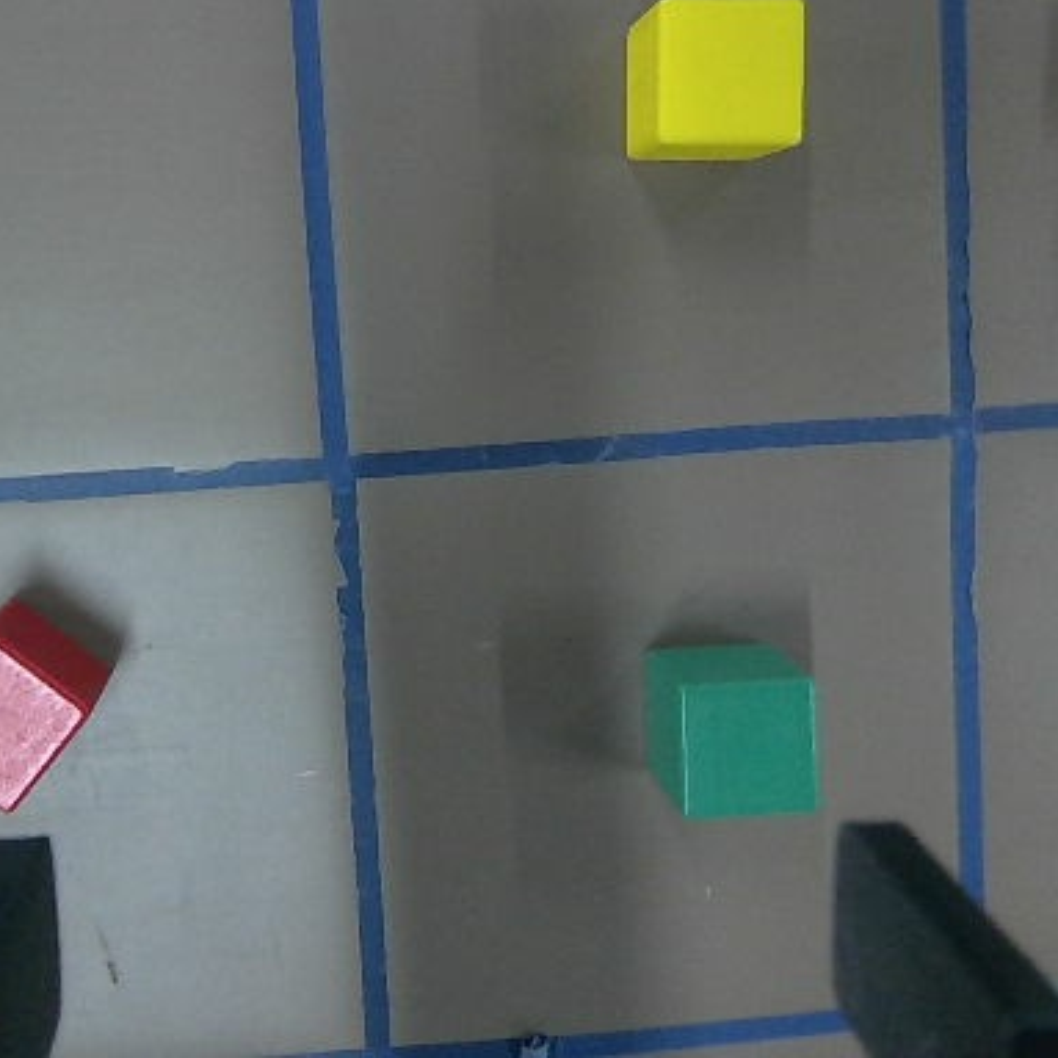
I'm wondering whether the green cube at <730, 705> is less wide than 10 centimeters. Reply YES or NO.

YES

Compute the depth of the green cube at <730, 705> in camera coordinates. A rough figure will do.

I'd estimate 47 centimeters.

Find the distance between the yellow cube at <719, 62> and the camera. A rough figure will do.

Roughly 45 centimeters from the viewpoint.

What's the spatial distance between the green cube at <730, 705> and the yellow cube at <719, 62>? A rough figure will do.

My estimate is 23 centimeters.

